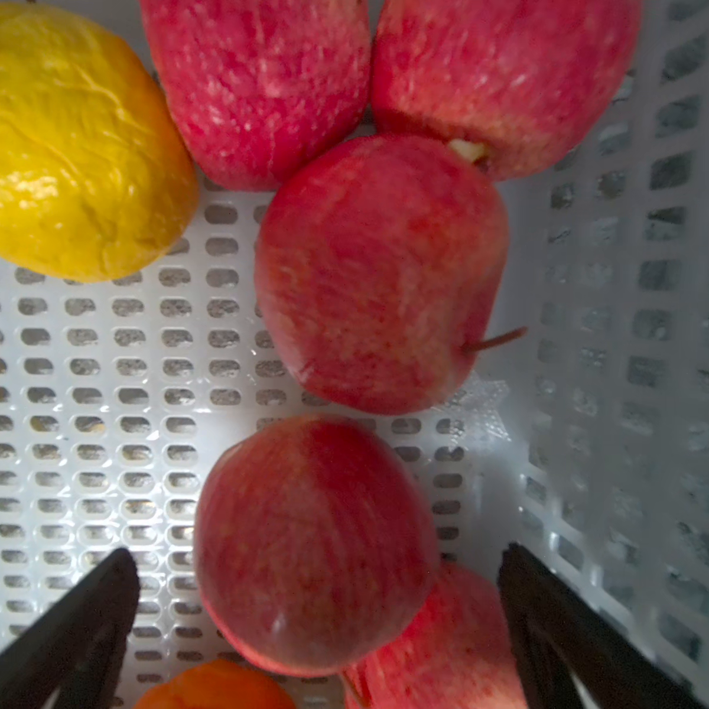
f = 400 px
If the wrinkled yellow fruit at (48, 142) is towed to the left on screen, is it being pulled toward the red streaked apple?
No
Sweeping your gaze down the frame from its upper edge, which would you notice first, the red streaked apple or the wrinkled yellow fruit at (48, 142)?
The wrinkled yellow fruit
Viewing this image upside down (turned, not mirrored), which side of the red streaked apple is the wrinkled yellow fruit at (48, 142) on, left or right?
Right
